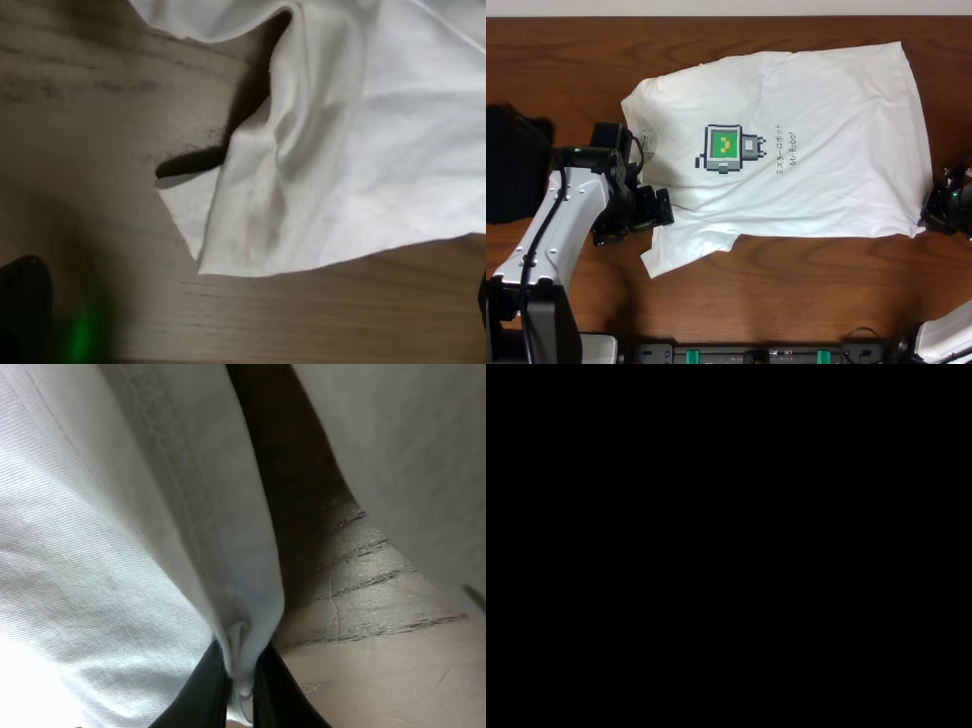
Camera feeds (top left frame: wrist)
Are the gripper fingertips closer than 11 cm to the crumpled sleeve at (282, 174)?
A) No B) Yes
B
